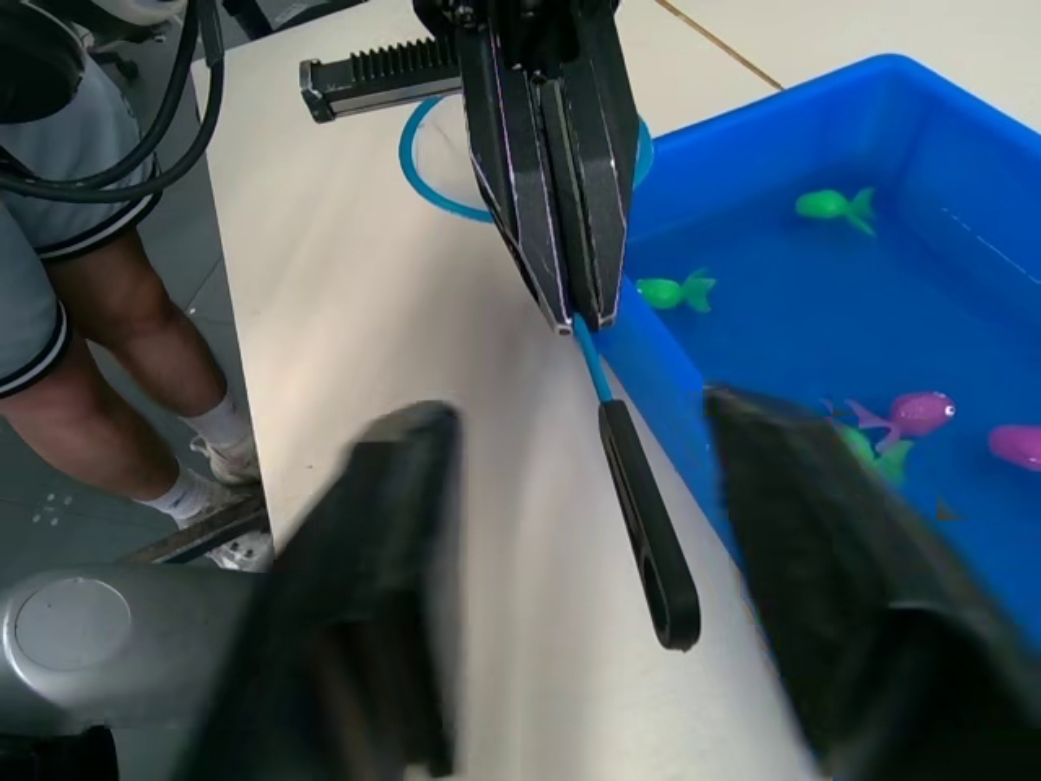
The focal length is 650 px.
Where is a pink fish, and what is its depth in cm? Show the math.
Pixel: (916, 414)
Endpoints: (860, 426), (952, 417)
Size in the image = sqrt((952 - 860)**2 + (426 - 417)**2) = 92 px
Actual size ~ 3.4 cm
Distance from the camera = focal length * actual size / size in the image = 650 * 3.4 / 92 = 24.0 cm
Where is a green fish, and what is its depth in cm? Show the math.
Pixel: (825, 204)
Endpoints: (797, 211), (874, 211)
Size in the image = 874 - 797 = 77 px
Actual size ~ 3.9 cm
Distance from the camera = focal length * actual size / size in the image = 650 * 3.9 / 77 = 32.9 cm
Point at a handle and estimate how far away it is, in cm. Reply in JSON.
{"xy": [670, 589], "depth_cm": 8.8}
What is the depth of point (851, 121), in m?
0.314
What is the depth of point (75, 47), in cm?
25.4
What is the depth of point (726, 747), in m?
0.214
